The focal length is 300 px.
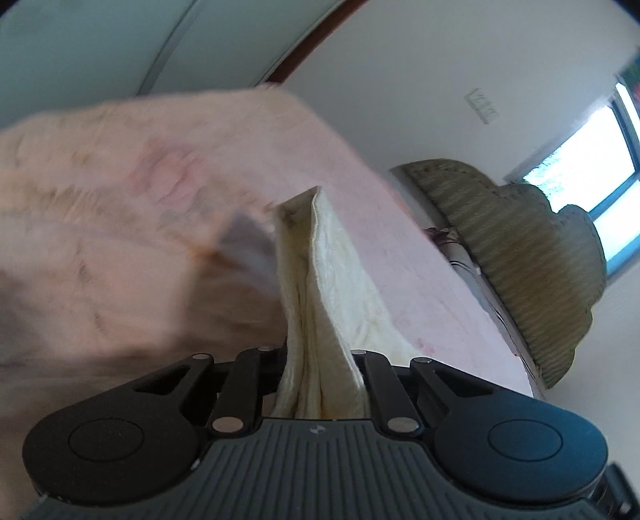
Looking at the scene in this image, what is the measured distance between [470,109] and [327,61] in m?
0.685

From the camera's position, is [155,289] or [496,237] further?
[496,237]

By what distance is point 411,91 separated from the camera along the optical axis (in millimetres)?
1132

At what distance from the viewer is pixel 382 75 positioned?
1122 millimetres

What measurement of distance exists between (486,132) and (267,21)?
104.6 cm

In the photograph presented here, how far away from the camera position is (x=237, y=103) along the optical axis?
32.9cm

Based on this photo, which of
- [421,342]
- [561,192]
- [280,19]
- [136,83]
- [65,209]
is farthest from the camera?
[561,192]

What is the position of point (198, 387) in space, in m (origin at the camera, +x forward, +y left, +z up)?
(0.078, 0.036, -0.034)

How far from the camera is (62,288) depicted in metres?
0.106

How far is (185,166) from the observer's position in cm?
20.9

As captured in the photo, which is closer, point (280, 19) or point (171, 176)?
point (171, 176)

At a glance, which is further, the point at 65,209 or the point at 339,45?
the point at 339,45

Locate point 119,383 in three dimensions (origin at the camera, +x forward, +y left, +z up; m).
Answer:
(0.108, 0.092, -0.052)

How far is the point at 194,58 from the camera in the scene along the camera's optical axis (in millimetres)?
671

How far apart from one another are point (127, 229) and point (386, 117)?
1324 mm

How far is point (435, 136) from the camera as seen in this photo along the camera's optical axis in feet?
3.959

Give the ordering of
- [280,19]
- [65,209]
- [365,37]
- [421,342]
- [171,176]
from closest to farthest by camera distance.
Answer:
[65,209], [171,176], [421,342], [280,19], [365,37]

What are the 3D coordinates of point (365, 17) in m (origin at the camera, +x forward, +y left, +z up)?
(0.985, -0.198, 1.140)

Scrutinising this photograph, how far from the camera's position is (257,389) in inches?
3.05

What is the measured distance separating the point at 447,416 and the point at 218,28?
99.0 cm

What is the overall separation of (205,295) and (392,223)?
41.0 centimetres

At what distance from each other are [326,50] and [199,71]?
2.175 feet

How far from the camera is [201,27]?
56.9 cm
